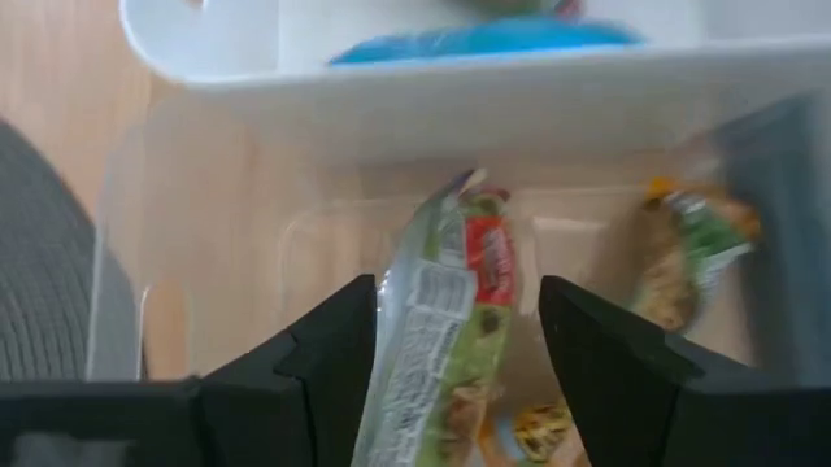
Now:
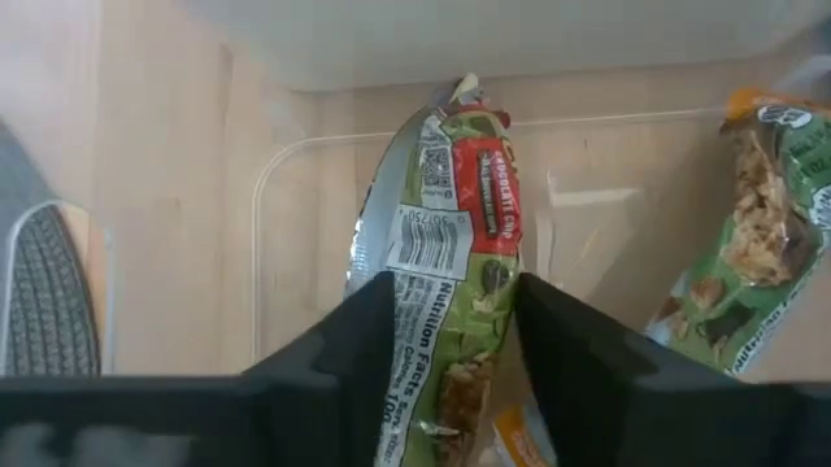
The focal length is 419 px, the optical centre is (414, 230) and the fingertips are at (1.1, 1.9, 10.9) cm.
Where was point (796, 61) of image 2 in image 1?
[697, 155]
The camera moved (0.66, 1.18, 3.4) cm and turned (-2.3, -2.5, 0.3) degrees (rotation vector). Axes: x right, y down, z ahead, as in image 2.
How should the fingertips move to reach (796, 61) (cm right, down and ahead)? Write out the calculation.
Same point in image 1: (697, 155)
Lens distortion: small
Corrected for the turn = (697, 155) rotated by (2.3, 2.5, -0.3) degrees = (727, 133)
Shift in y = 133 - 61 = 72 px
Pixels from centre = 133 - 230 = -97 px
Depth = (focal length * move down - pixels from centre * move ahead) / shift = (419 * 1.18 - (-97) * 3.4) / 72 = (494.42 - (-329.8)) / 72 = 824.22 / 72 = 11.4 cm
Right of the camera = (x - centre x) * depth / focal length = (796 - 414) * 11.4 / 419 = 10.4 cm
Down from the camera = (y - centre y) * depth / focal length = (61 - 230) * 11.4 / 419 = -4.6 cm
Offset = (right, down, depth) - fingertips = (10.4, -4.6, 11.4) - (1.1, 1.9, 10.9) = (9.3, -6.5, 0.5) cm
Would the fingertips close on that exact spot? no
